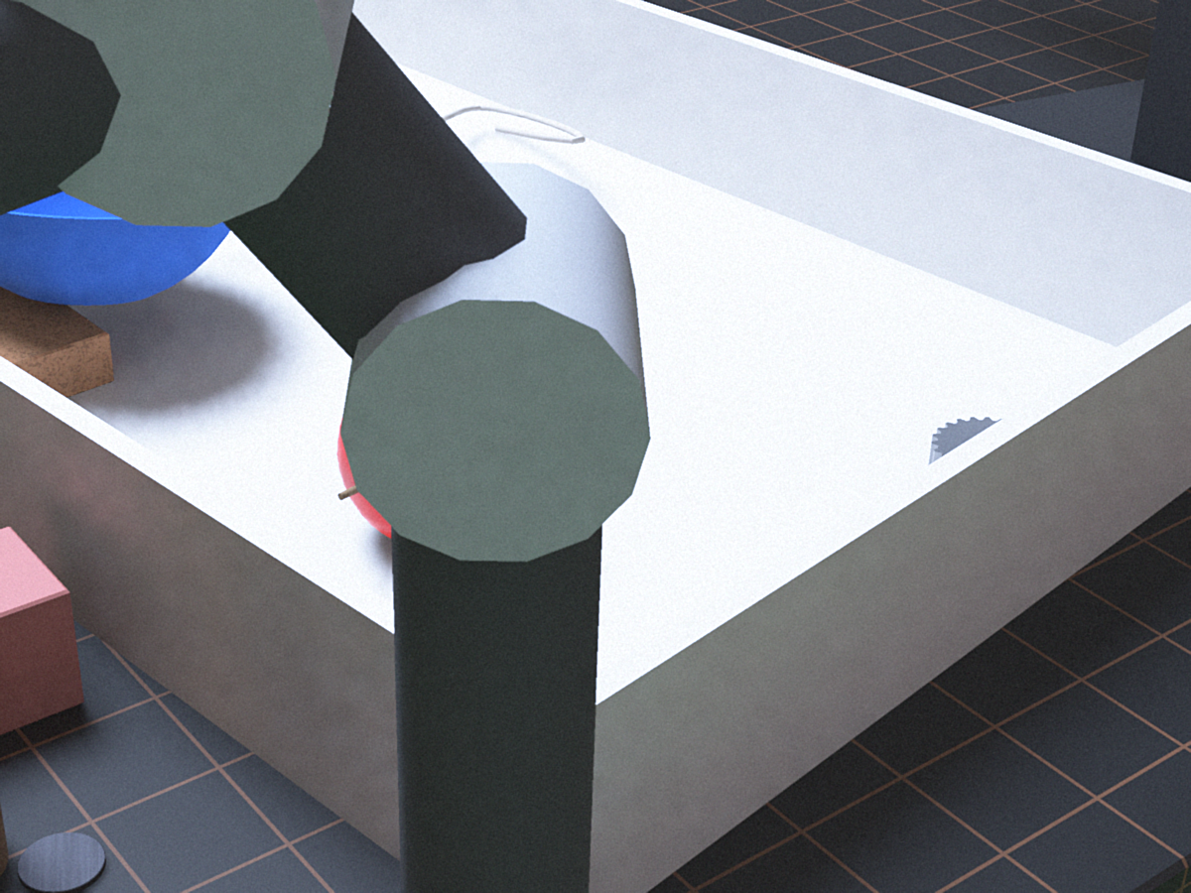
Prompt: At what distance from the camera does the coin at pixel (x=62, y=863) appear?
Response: 51.9 centimetres

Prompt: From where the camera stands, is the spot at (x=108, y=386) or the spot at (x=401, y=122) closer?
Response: The spot at (x=401, y=122)

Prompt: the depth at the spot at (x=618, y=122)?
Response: 93.0 centimetres

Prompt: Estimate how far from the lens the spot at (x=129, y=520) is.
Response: 56.3 centimetres

